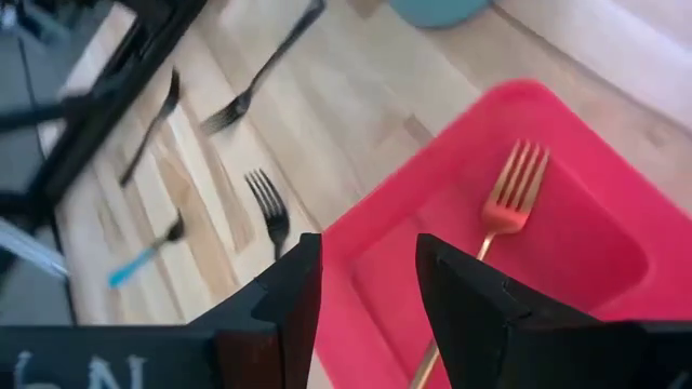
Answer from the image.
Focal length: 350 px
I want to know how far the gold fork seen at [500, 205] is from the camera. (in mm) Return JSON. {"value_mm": 224}
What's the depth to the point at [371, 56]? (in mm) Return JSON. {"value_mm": 295}
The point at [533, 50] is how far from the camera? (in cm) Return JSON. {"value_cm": 23.2}
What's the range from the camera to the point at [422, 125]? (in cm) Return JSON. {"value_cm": 26.4}
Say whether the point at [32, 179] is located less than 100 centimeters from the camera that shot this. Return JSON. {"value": true}
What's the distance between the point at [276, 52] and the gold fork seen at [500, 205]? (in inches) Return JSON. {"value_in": 10.2}
